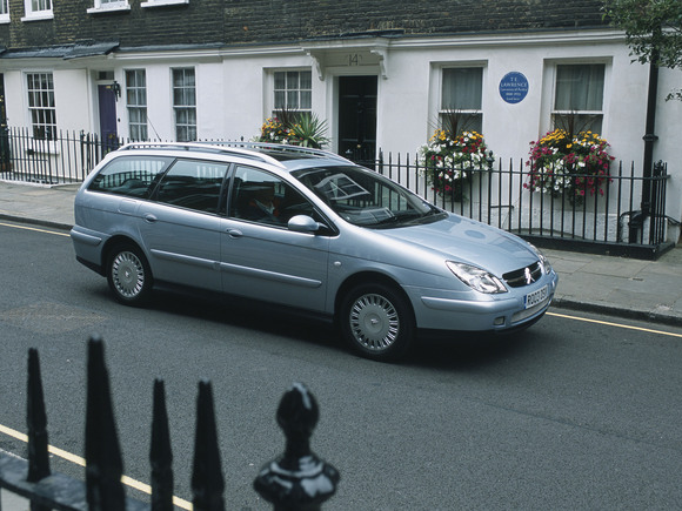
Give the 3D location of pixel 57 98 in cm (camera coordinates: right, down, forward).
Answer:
(-777, -431, 2028)

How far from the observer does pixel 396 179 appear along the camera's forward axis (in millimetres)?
14328

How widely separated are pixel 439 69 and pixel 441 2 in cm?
119

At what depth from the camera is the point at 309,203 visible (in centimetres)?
702

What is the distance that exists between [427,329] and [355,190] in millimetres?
1797

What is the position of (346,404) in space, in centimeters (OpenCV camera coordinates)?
(4, 112, 555)

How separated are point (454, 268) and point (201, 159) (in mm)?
3068

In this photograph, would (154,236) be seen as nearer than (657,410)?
No

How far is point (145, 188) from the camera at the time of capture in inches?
320

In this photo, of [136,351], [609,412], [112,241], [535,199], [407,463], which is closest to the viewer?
[407,463]

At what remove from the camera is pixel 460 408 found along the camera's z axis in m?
5.55

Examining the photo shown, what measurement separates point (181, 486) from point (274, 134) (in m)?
12.1

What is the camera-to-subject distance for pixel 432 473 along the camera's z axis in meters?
4.44

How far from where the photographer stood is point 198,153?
788 cm

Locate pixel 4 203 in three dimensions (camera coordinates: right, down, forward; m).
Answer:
(-7.23, -1.11, 15.93)

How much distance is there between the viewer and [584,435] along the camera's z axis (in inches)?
200

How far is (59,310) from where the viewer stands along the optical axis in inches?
316

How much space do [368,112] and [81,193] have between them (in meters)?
7.71

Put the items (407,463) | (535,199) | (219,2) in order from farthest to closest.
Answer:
1. (219,2)
2. (535,199)
3. (407,463)

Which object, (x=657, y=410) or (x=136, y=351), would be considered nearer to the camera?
(x=657, y=410)

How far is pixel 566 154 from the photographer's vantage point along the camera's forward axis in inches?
482

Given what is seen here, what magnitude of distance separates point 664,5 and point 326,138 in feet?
25.5

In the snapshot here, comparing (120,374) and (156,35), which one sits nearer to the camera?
(120,374)
